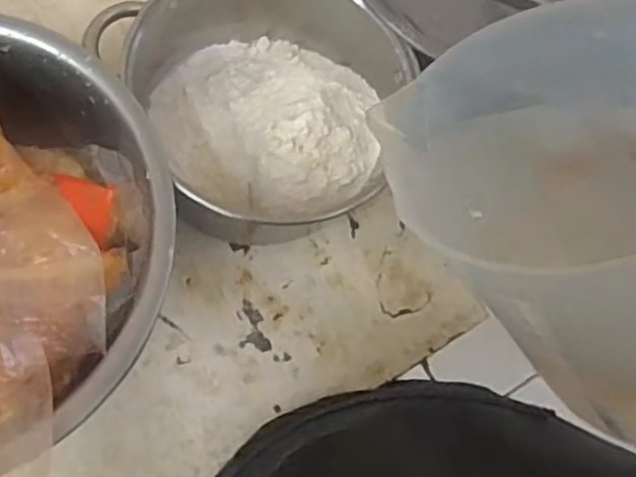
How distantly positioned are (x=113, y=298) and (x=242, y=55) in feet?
0.944

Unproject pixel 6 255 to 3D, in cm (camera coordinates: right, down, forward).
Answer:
(-20.0, 1.2, 40.3)

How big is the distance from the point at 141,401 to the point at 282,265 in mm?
169

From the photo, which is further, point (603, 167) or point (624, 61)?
point (603, 167)

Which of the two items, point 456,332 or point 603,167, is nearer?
point 603,167

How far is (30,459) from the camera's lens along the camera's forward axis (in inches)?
15.68

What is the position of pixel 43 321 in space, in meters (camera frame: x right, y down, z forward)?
(-0.190, 0.058, 0.443)

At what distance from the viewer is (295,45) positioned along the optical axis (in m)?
0.649

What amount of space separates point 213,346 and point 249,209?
0.402 feet

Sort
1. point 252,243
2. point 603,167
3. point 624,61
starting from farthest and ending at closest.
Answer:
point 252,243 > point 603,167 > point 624,61

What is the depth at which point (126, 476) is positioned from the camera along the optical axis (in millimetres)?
541

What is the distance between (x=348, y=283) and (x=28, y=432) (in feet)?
1.025

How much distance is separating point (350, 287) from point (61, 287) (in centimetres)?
27.3

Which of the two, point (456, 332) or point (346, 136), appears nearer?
point (346, 136)

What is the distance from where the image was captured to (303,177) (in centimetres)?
56.5

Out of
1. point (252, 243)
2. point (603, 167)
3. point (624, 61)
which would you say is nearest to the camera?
point (624, 61)

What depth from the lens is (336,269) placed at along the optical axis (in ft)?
2.061

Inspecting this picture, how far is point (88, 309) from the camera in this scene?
0.456 m

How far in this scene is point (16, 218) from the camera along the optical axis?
0.414 m

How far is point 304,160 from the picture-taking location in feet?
1.841

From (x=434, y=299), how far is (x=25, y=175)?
1.223ft

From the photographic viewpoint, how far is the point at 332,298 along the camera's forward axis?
0.620 m

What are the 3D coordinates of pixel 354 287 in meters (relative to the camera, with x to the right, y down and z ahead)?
(0.027, 0.042, 0.629)
